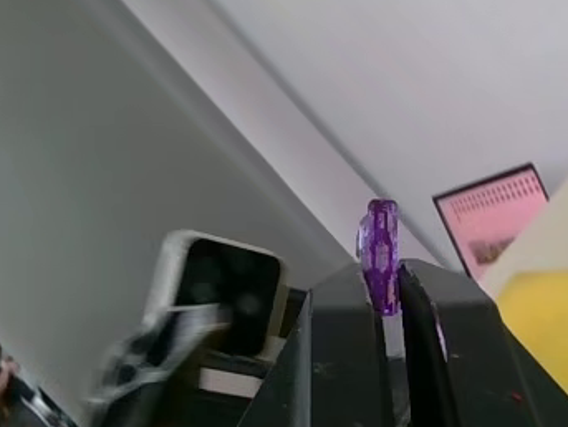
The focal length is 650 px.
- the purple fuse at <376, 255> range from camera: 9 cm
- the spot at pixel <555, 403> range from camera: 6 cm
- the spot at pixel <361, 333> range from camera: 7 cm
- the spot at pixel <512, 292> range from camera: 65 cm
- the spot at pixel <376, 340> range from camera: 7 cm
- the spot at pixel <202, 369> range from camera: 20 cm
